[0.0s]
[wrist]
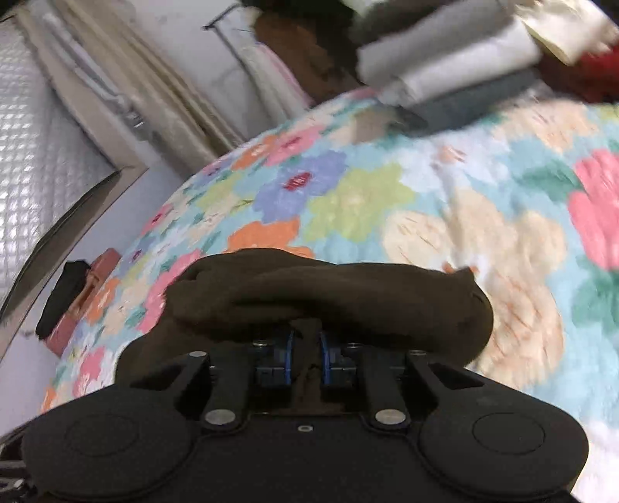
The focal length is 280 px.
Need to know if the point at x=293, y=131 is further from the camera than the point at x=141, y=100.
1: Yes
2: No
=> 2
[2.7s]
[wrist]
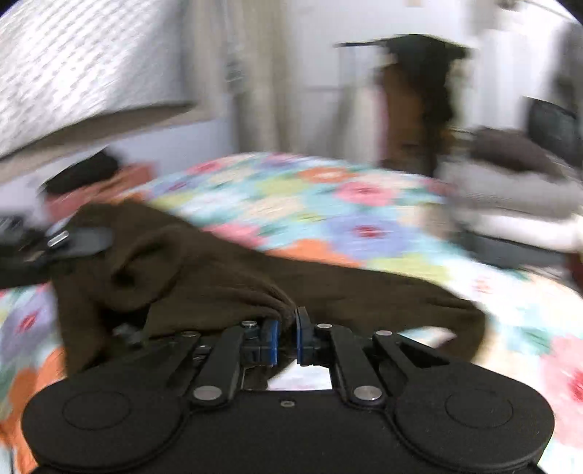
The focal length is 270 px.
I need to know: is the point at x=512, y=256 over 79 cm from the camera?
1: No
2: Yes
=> 1
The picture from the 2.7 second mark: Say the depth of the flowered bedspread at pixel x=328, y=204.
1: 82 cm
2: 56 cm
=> 2
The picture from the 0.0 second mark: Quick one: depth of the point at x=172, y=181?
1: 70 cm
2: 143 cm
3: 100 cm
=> 2
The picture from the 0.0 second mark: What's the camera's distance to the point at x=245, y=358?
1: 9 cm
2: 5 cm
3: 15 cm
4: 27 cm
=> 1
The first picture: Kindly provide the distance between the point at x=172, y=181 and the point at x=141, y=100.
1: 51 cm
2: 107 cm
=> 1
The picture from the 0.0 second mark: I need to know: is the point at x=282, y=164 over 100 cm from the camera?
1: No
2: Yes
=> 1
